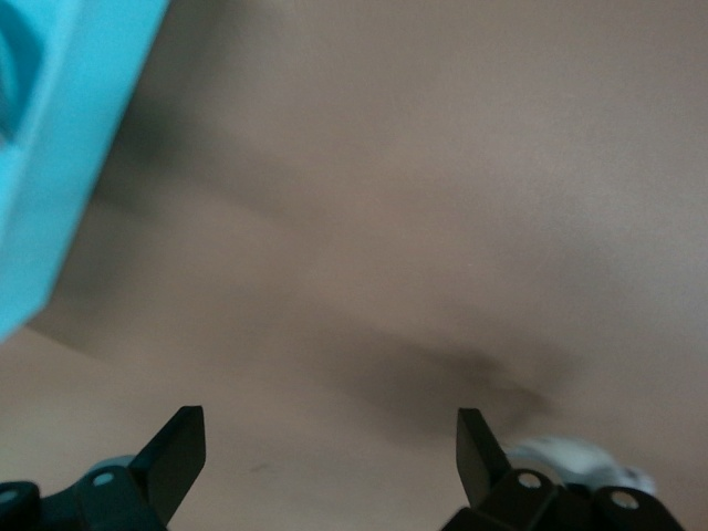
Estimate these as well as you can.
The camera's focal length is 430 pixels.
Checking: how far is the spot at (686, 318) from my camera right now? 363 mm, roughly.
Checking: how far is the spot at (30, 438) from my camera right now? 426 mm, roughly.
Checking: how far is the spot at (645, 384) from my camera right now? 390 mm, roughly.
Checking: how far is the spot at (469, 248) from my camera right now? 342 mm, roughly.
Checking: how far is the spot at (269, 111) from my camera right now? 304 mm, roughly.
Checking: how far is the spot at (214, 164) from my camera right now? 319 mm, roughly.
